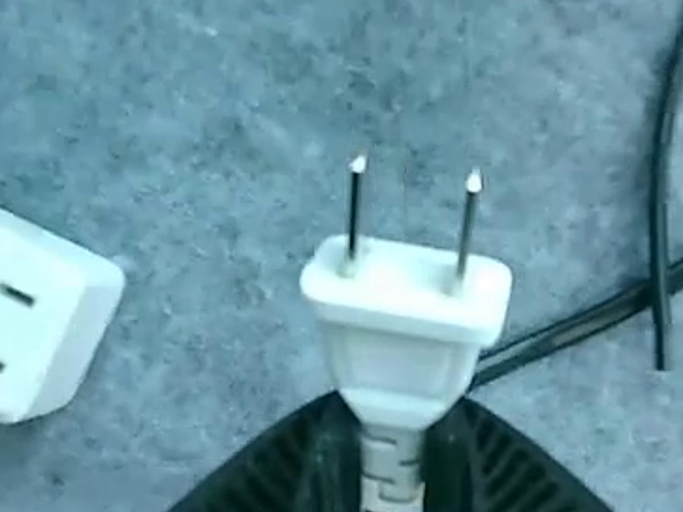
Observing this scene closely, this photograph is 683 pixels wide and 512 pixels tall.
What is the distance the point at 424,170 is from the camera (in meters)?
0.161

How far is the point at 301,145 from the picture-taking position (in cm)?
16.3

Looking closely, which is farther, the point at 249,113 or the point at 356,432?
the point at 249,113

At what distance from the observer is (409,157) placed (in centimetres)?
16.2

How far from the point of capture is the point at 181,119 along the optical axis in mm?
164

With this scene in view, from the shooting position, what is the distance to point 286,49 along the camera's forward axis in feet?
0.532

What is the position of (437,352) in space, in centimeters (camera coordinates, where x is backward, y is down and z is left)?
(-10.5, 1.2, -1.2)

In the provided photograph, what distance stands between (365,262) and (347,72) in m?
0.068

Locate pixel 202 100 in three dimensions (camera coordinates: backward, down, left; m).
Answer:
(-0.163, -0.029, 0.026)

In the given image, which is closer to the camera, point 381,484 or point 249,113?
point 381,484

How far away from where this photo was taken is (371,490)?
12.0 cm

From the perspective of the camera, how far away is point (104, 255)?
0.165 metres

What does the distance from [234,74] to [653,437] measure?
107 millimetres

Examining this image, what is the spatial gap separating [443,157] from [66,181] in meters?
0.070

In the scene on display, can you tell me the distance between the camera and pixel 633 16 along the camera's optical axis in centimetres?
15.9

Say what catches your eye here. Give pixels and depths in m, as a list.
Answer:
- plug (403, 311): 0.100 m
